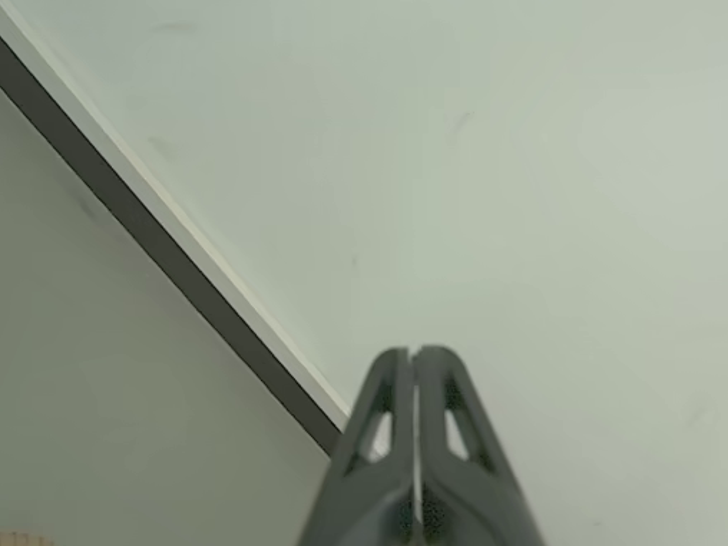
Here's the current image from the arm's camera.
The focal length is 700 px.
nearest to cam (point column 89, row 168|point column 10, row 346)	point column 10, row 346
camera depth of point column 525, row 404	800 mm
viewer distance to point column 578, row 376	767 mm
deeper object, point column 70, row 225 vs point column 622, row 502	point column 622, row 502
direct distance point column 89, row 168–point column 525, row 404	542 mm
point column 665, row 285 depth from viewpoint	690 mm
point column 70, row 225 → point column 578, row 376 length	558 mm
